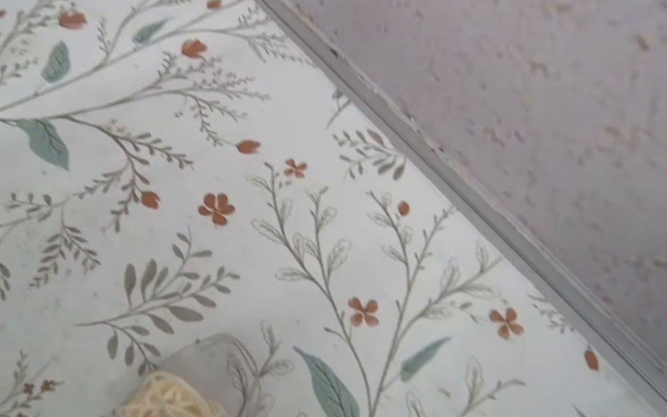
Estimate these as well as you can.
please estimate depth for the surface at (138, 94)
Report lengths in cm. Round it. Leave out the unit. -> 26
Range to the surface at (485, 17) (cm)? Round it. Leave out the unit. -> 29
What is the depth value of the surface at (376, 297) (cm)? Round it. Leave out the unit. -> 22
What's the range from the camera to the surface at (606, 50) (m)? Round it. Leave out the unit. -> 0.26
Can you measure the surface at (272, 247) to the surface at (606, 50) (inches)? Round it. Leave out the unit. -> 7
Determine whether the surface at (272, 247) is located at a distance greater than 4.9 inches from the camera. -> Yep.
